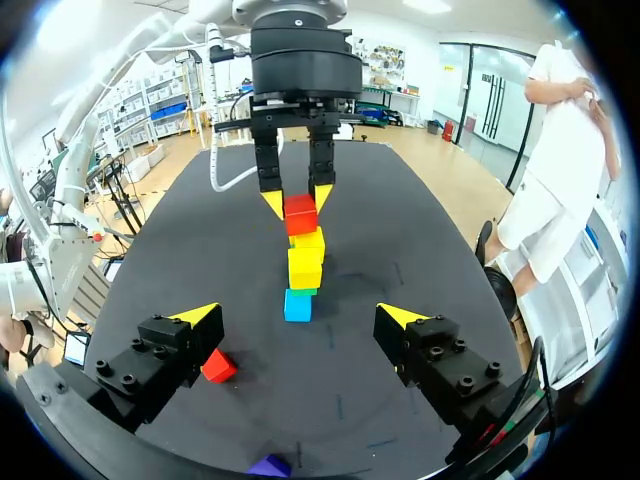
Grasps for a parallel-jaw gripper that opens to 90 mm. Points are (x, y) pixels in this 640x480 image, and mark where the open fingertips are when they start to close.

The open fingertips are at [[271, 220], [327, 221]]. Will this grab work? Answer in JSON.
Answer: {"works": true}

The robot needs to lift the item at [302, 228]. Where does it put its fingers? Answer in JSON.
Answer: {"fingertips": [[278, 239], [331, 237]]}

